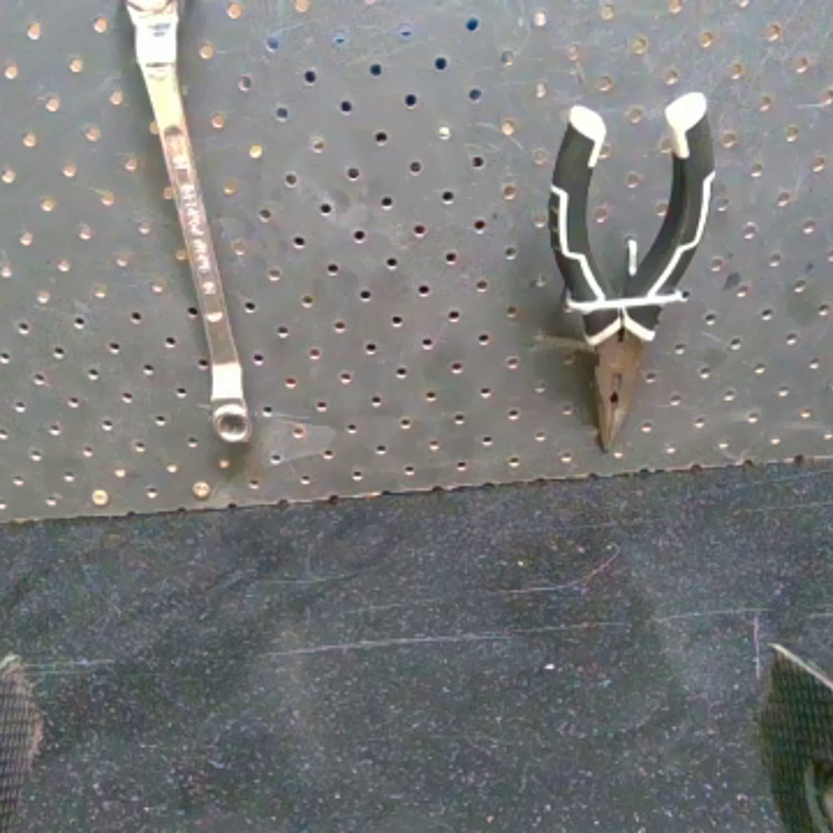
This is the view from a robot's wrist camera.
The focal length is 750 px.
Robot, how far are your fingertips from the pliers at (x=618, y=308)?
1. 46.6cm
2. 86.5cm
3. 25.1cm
3.
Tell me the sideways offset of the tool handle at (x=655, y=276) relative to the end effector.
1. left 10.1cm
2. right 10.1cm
2.
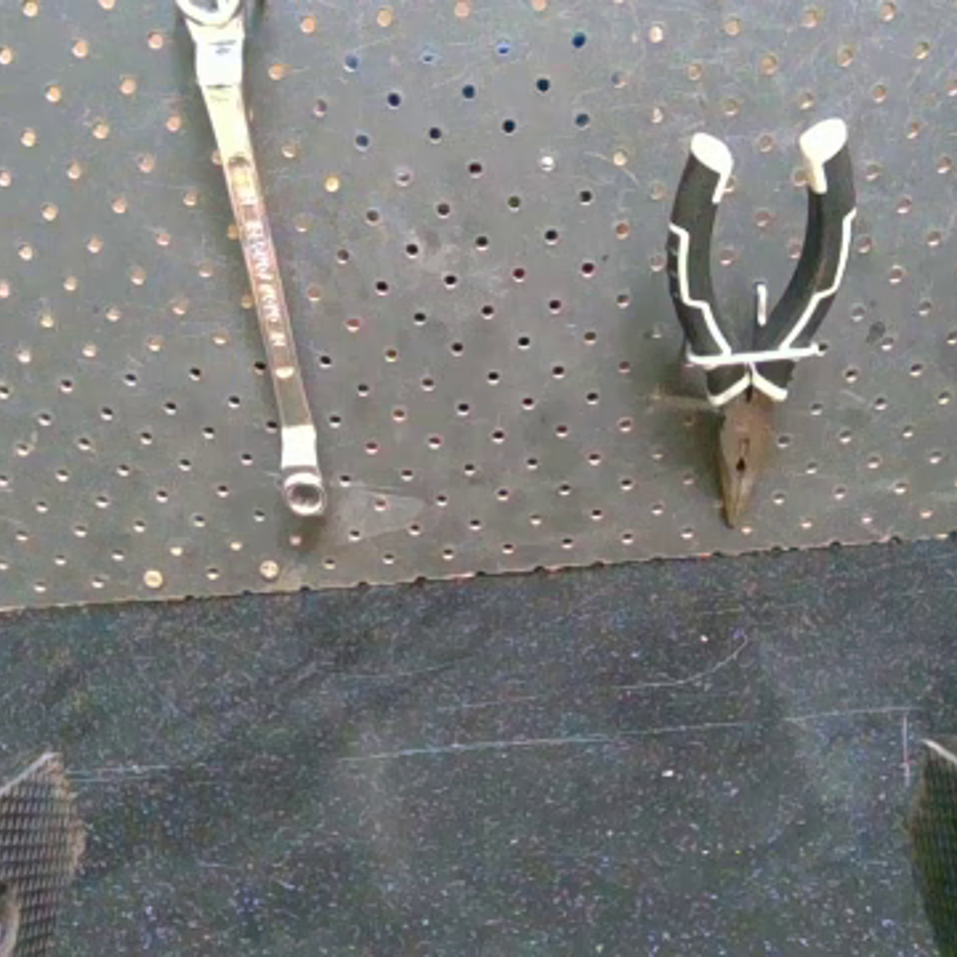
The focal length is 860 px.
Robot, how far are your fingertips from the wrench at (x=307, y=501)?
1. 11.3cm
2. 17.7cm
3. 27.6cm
3.
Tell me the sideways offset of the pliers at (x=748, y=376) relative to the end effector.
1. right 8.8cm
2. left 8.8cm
1.
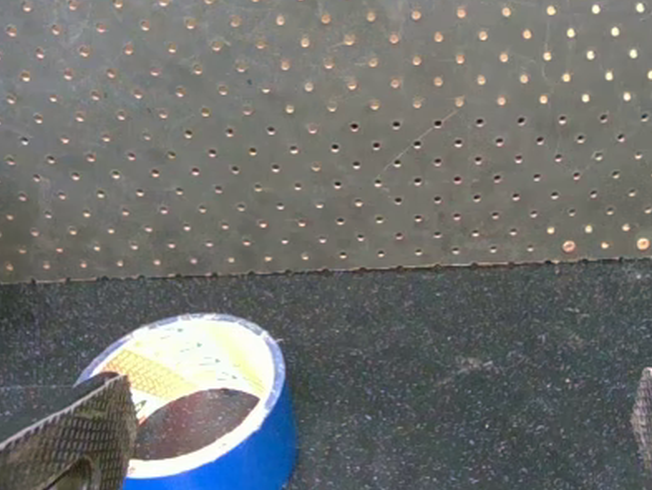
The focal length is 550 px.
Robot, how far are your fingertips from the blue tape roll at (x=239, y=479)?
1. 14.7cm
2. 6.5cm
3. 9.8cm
1.
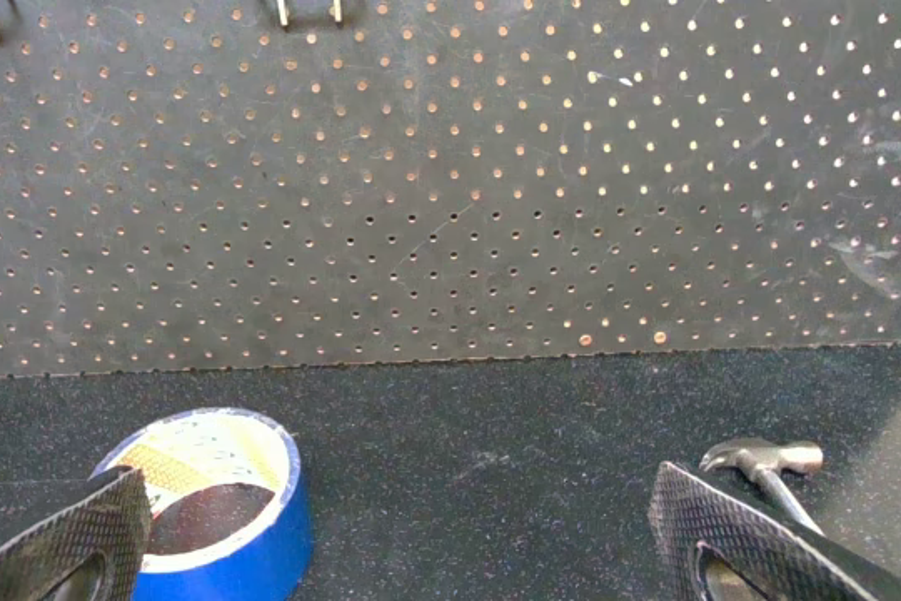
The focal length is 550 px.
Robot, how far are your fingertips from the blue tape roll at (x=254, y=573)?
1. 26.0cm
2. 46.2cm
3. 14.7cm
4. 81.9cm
3.
